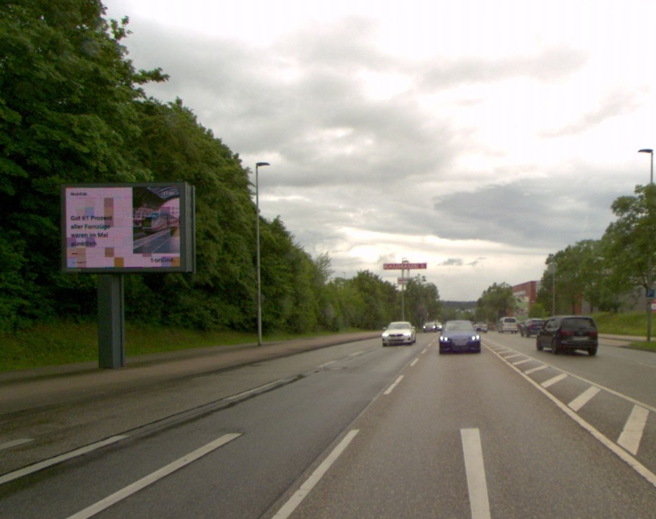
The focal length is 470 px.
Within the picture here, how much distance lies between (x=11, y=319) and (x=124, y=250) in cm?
745

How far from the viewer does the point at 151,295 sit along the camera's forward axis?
2749 centimetres

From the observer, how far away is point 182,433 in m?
7.84

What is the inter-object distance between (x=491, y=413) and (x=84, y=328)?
21.2 meters

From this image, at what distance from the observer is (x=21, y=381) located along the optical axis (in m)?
14.5

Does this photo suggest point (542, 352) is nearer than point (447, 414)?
No

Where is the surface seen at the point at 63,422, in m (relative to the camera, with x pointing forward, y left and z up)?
(9.72, 4.56, -3.00)

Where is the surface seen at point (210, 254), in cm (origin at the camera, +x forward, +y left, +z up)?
(2661, 548, 9)

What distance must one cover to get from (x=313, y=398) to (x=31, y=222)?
13.9 metres

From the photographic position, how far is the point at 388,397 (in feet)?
32.3

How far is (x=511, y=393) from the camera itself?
9.10 m

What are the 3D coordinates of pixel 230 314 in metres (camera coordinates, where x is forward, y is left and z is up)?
(33.42, 5.83, -3.75)

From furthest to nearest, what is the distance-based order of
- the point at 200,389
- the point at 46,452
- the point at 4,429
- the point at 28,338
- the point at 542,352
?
the point at 28,338 → the point at 542,352 → the point at 200,389 → the point at 4,429 → the point at 46,452

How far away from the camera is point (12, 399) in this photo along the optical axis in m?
11.8

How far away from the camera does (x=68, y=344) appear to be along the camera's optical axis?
70.6 ft

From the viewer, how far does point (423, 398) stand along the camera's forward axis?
30.7 feet

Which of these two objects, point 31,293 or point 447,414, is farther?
point 31,293

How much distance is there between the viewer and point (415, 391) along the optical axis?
10223 millimetres

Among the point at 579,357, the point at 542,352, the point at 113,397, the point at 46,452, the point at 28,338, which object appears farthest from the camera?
the point at 28,338

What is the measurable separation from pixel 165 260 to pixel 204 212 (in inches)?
449

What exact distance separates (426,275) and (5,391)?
6845 cm

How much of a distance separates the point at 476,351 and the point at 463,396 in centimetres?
1167

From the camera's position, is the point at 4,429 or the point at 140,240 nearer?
the point at 4,429
